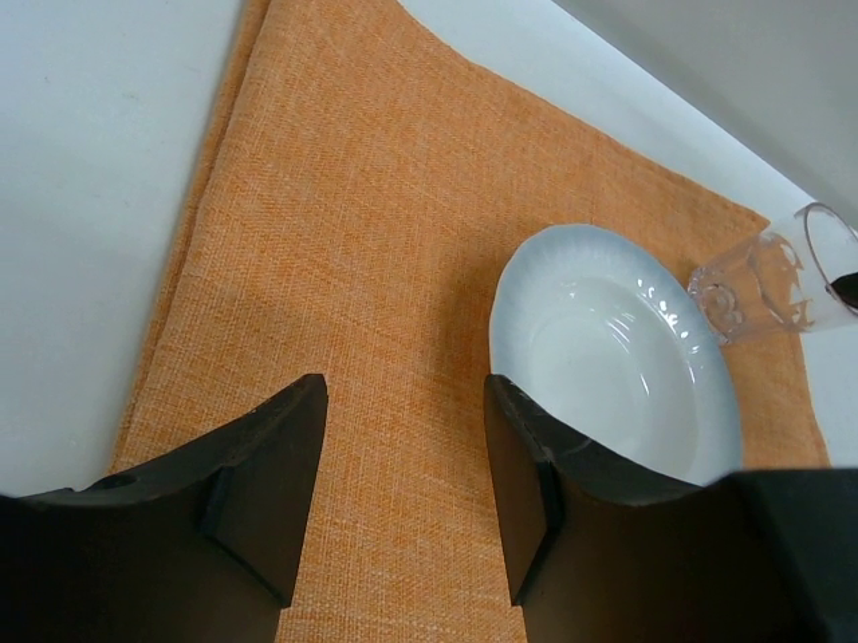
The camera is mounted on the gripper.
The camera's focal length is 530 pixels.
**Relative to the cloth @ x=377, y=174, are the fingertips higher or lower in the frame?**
lower

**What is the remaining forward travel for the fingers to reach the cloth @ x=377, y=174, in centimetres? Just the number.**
15.1

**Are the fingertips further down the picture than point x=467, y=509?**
no

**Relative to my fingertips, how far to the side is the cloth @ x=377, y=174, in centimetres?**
left by 2.2

